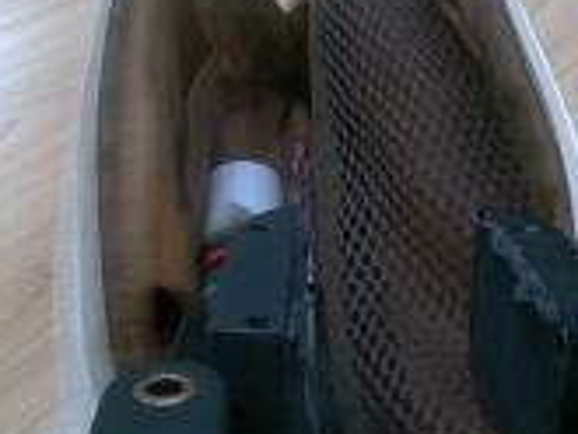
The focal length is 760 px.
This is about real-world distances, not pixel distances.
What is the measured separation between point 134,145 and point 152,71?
24 millimetres

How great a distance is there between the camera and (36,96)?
0.933ft

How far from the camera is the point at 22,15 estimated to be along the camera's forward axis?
0.31 meters

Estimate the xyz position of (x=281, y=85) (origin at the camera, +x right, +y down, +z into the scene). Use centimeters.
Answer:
(-0.2, -4.5, 26.8)

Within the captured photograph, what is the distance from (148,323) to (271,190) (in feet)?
0.41

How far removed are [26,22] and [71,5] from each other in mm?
20

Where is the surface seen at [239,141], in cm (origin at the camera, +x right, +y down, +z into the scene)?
(-1.6, -2.4, 25.1)

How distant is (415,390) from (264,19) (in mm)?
147

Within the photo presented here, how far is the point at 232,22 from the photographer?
24.8 centimetres

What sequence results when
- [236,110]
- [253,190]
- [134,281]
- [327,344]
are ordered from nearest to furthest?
[134,281] → [327,344] → [253,190] → [236,110]

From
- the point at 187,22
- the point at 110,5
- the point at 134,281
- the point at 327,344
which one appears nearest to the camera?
the point at 134,281

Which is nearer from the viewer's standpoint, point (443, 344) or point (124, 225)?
point (124, 225)

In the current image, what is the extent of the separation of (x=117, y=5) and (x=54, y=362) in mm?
113

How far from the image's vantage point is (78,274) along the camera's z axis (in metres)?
0.11

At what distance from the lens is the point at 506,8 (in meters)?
0.15

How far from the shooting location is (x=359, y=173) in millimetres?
188

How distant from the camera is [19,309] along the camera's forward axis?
22.9 cm

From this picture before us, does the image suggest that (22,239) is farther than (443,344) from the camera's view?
Yes

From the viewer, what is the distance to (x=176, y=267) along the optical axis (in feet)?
0.40

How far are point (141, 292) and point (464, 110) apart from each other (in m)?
0.09

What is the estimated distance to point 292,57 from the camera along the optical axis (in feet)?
0.85

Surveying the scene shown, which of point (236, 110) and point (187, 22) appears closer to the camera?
point (187, 22)

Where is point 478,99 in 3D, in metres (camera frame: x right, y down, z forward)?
(0.043, -0.026, 0.173)
